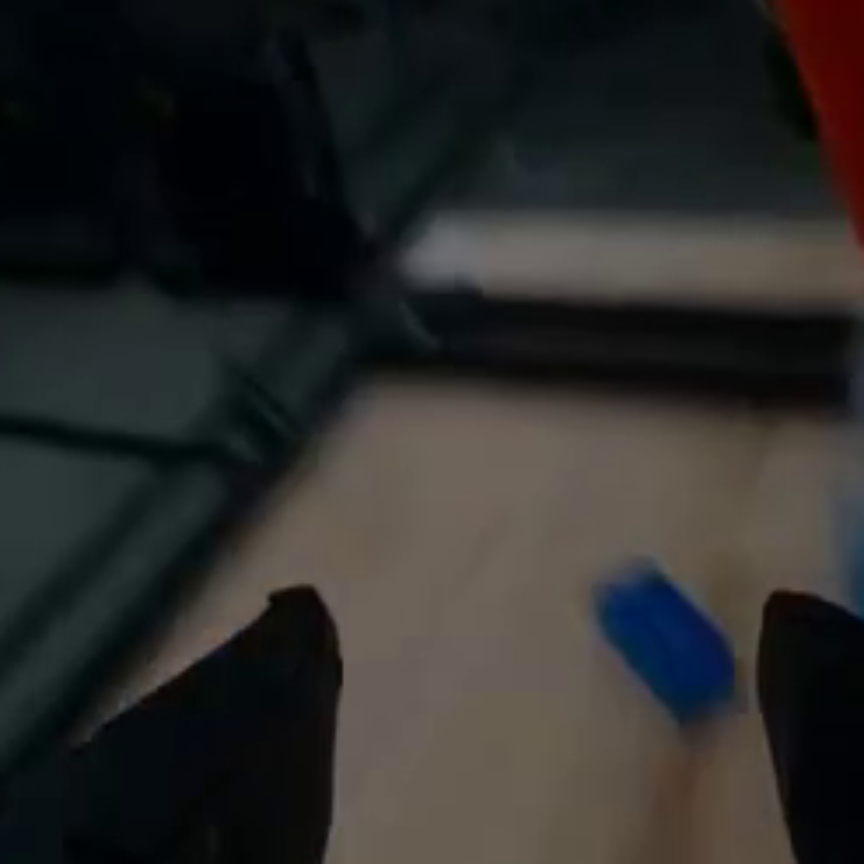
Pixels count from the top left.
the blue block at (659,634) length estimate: 0.069 m
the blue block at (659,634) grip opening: 0.036 m
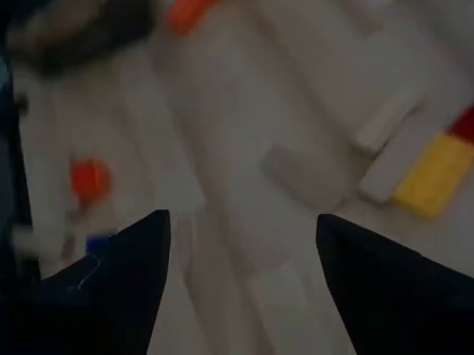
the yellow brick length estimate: 0.065 m
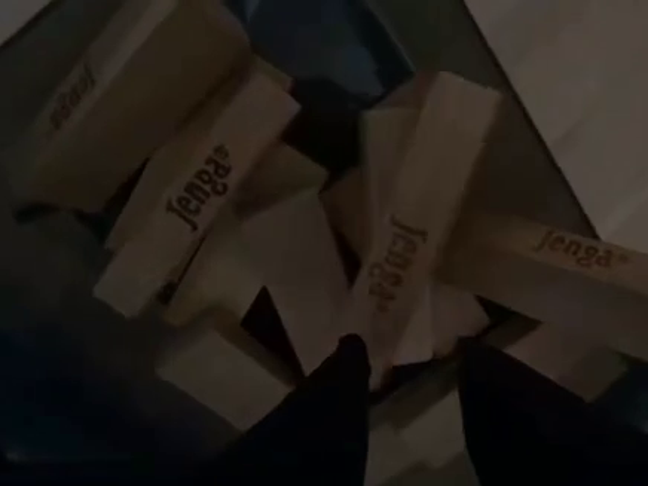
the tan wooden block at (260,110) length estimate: 0.076 m
